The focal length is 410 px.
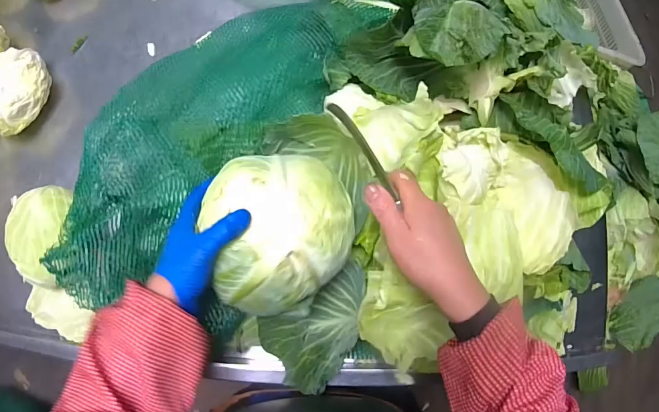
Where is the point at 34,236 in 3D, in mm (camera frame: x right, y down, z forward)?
(-377, 34, 427)

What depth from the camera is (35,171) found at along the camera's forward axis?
52.4cm

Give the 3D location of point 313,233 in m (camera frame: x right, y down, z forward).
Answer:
(-0.015, 0.025, 0.379)

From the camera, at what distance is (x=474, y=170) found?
43.7cm

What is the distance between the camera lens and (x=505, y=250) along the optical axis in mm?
430

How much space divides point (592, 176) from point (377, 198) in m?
0.270

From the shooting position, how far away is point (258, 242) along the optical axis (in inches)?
14.38

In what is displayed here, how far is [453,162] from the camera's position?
0.435m

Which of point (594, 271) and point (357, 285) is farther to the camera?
point (594, 271)

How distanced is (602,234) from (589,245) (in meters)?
0.036

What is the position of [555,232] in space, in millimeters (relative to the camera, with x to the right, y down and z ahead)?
(273, 27, 438)

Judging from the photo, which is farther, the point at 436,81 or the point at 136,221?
the point at 436,81

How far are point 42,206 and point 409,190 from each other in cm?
44.3

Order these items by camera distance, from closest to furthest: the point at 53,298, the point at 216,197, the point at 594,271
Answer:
the point at 216,197 < the point at 53,298 < the point at 594,271

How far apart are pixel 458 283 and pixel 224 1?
0.533m

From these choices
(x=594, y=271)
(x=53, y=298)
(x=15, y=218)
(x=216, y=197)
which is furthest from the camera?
(x=594, y=271)

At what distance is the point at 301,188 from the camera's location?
390 millimetres

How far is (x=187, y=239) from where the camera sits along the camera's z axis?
0.358m

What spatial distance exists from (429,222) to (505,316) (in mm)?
107

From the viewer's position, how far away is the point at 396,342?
415mm

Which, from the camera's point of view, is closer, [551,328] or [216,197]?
[216,197]

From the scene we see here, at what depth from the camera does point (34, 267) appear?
42.8 cm

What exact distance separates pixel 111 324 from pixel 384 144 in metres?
0.361
